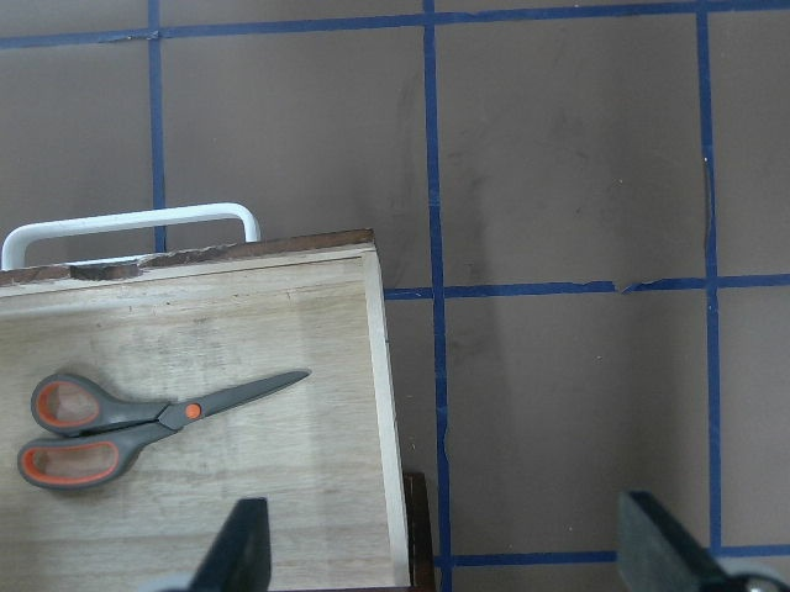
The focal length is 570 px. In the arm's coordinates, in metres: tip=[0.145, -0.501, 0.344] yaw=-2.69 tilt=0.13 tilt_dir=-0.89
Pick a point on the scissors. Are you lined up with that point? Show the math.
Scissors: at (105, 428)
Spot straight below the gripper: (425, 375)
Error right in the image: about -0.218 m
Error up in the image: about -0.021 m
Image right, in the arm's axes = (cos(yaw), sin(yaw)) = (cos(-2.69), sin(-2.69)) = (-0.900, -0.436)
Image up, in the arm's axes = (-sin(yaw), cos(yaw)) = (0.436, -0.900)
Move = error right * image right + error up * image up = -0.218 * (-0.900, -0.436) + (-0.021) * (0.436, -0.900) = (0.187, 0.114) m
New position = tip + move = (0.145, -0.501) + (0.187, 0.114) = (0.332, -0.387) m
Length of the move = sqrt(0.187^2 + 0.114^2) = 0.219 m
Lined up (within 0.02 m)? 0.219 >= 0.02, so no
